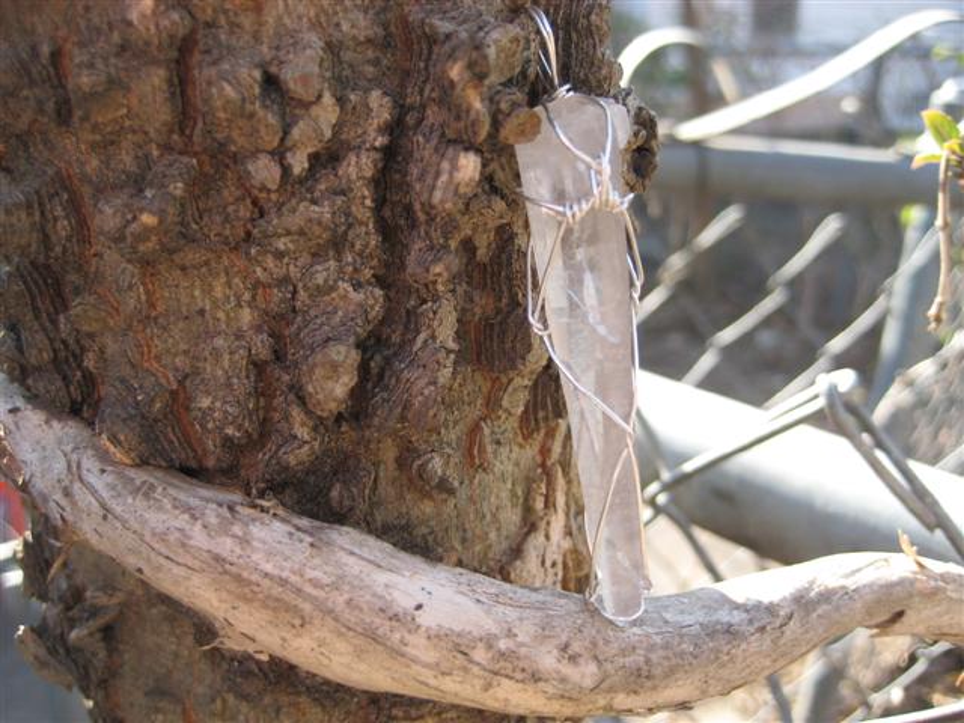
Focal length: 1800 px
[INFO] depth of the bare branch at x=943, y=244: 323 mm
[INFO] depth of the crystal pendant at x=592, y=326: 249 mm
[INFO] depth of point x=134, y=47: 234 mm
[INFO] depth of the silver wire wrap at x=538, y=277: 250 mm
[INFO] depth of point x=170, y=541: 244 mm
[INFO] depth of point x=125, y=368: 251 mm
